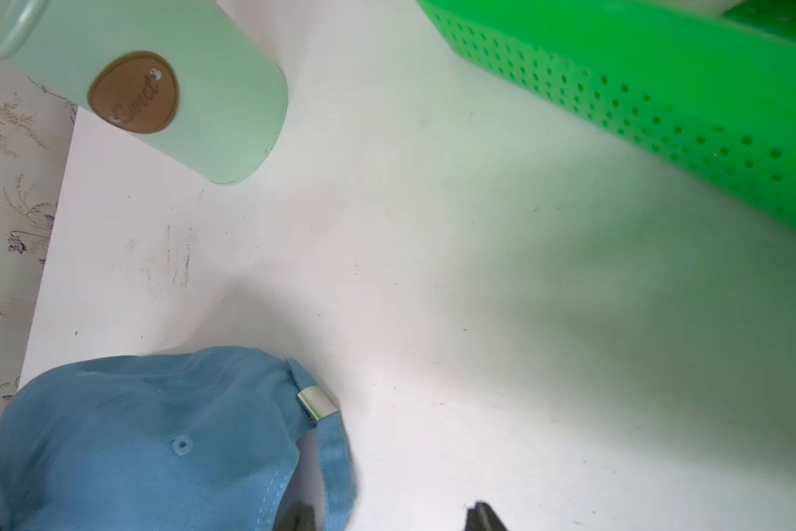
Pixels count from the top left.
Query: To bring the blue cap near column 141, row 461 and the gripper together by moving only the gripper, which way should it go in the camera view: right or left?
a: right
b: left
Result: b
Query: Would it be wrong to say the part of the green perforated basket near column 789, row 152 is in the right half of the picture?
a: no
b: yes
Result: a
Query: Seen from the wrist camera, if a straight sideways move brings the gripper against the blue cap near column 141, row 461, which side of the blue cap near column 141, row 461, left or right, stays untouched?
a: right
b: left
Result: b
